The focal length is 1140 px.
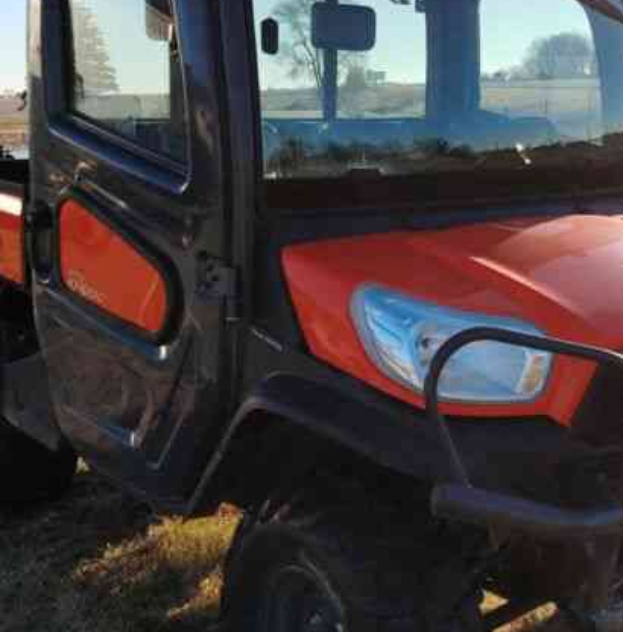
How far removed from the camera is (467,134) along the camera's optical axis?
320 cm

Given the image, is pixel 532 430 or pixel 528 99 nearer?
pixel 532 430

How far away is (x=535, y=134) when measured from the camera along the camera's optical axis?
3.32 metres

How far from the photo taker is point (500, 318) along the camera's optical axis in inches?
99.8

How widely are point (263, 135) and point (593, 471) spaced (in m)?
1.17

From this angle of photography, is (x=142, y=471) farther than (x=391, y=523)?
Yes

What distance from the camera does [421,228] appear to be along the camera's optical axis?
303 centimetres

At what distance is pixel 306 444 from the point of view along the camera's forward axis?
9.64 feet

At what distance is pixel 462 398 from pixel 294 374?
453 millimetres

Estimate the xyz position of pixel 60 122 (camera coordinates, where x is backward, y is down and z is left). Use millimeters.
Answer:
(-3662, -609, 787)

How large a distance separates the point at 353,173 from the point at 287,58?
346mm

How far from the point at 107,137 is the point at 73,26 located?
47 cm

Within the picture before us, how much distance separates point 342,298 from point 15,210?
1.81 metres

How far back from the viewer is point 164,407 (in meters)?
3.24

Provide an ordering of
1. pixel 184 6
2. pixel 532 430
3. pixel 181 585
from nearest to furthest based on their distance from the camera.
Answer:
pixel 532 430 → pixel 184 6 → pixel 181 585

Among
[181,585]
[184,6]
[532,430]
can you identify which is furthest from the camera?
[181,585]

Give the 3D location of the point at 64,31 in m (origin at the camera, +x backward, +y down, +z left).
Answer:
(-3.69, -0.90, 0.78)

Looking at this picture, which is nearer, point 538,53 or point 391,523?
point 391,523

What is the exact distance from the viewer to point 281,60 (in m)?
2.97

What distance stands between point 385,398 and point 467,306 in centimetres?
28

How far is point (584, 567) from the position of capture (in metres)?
2.50

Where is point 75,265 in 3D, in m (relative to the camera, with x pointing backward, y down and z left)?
(-3.64, -0.16, 0.74)

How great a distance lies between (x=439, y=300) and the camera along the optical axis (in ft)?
8.51
